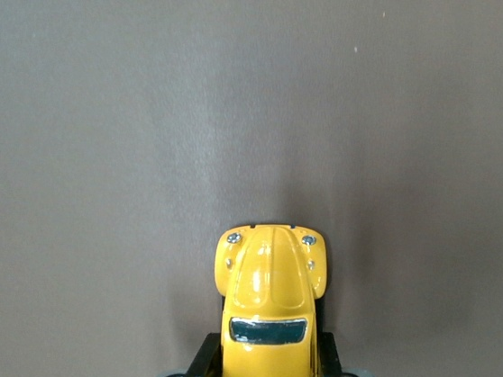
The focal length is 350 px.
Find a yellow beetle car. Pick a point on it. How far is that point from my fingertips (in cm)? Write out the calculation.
Where the fingertips would meet: at (269, 351), depth ≈ 16.4 cm
Yellow beetle car: at (269, 265), depth ≈ 13.4 cm
Ahead = object depth - fingertip depth = 13.4 - 16.4 = -3.0 cm
Right of the fingertips ≈ 0.2 cm
Down from the fingertips ≈ -4.5 cm
Straight-line distance = sqrt(ahead^2 + right^2 + down^2) = sqrt((-3.0)^2 + 0.2^2 + (-4.5)^2) = 5.4 cm
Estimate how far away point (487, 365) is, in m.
0.167
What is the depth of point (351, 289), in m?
0.163
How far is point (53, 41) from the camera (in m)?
0.151
